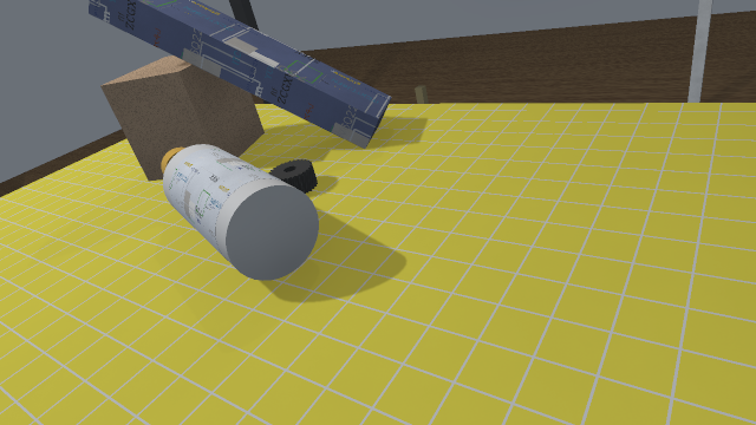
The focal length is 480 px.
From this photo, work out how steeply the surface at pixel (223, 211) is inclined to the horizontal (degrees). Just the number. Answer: 42
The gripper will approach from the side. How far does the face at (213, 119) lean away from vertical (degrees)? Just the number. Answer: 0
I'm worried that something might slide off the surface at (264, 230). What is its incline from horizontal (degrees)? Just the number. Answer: 90
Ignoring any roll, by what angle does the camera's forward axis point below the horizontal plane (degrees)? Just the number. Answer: 29
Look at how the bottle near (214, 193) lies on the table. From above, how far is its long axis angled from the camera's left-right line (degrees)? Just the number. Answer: 52
